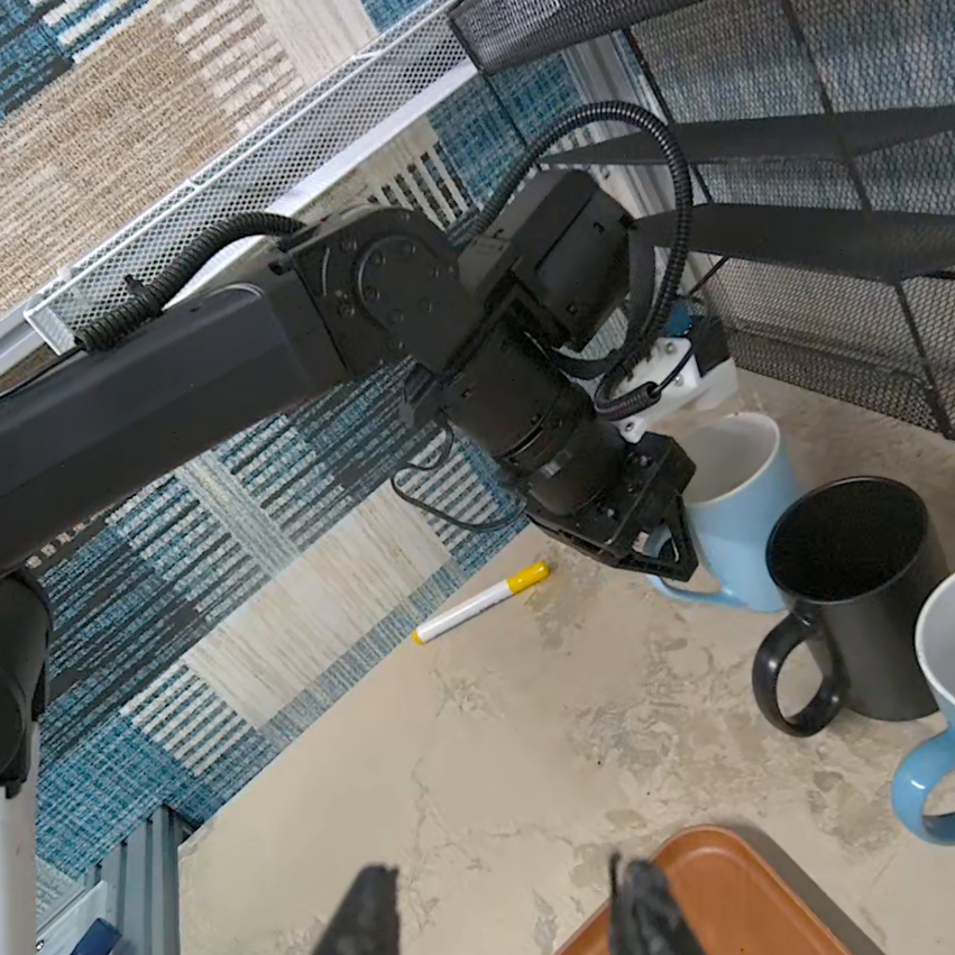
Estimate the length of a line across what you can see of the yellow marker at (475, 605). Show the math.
Real size ≈ 13.8 cm
Edges: (414, 638), (548, 567)
Size in pixels = √((548 − 414)² + (638 − 567)²) = 152 px
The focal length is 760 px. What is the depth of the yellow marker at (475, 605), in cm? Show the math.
Distance from the camera = focal length × real size ÷ size in pixels = 760 × 13.8 ÷ 152 = 69.0 cm
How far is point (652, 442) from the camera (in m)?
0.408
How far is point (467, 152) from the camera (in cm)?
69.0
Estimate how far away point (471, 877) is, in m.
0.487
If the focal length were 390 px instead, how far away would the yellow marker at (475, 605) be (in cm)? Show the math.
Distance from the camera = focal length × real size ÷ size in pixels = 390 × 13.8 ÷ 152 = 35.4 cm
